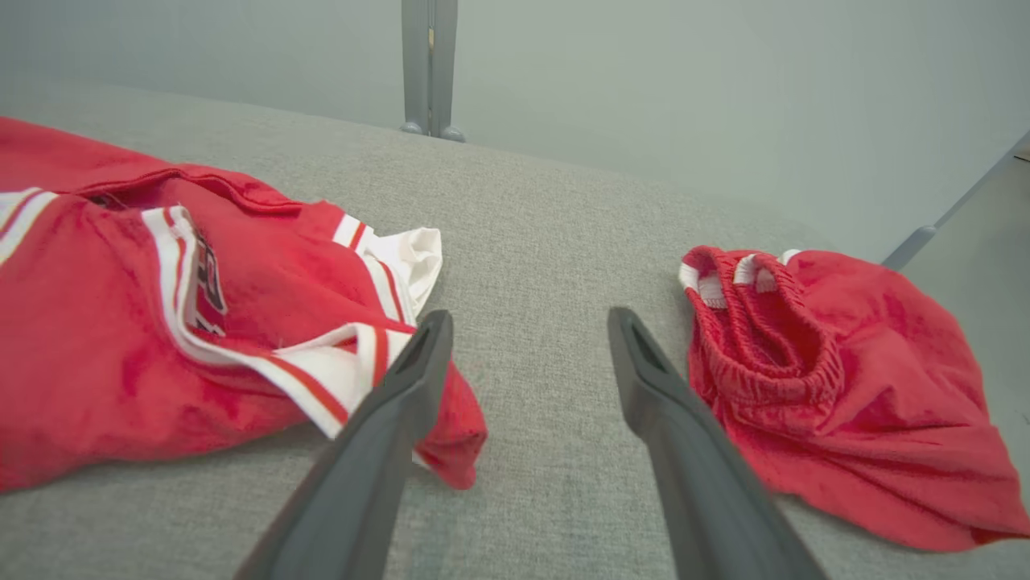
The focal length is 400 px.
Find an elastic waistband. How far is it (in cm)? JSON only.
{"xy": [820, 387], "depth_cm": 15.3}
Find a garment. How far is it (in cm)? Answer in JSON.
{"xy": [160, 322], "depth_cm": 13.6}
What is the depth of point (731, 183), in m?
0.696
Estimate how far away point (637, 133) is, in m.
0.644
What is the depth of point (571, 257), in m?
0.257
